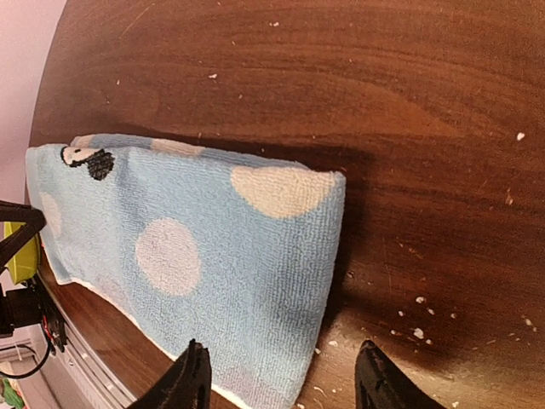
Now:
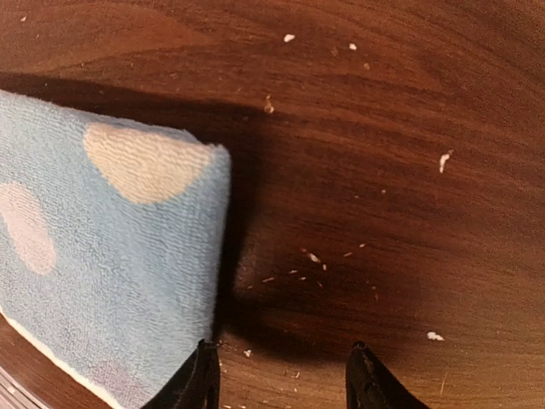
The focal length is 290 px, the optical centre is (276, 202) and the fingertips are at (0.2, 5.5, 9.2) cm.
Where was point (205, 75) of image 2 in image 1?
[455, 166]
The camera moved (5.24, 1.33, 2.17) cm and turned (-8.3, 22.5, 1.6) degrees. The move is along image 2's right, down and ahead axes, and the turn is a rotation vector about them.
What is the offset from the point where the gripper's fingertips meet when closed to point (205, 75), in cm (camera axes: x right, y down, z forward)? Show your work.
Match in image 1: (455, 166)
Lens distortion: too large to triangulate
Depth by eye ≈ 9.2 cm
Right of the camera ≈ -2.5 cm
Down from the camera ≈ -4.4 cm
Offset = (right, down, depth) − fingertips = (-2.5, -4.4, 9.2) − (0.2, 5.5, 9.2) = (-2.7, -9.9, 0.0) cm
If I closed now, would that point be between the fingertips? no
